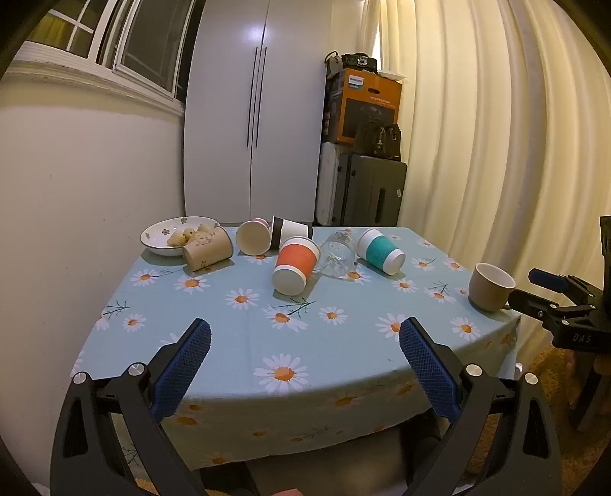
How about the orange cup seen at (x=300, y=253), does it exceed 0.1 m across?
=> No.
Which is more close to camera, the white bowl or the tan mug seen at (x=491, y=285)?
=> tan mug
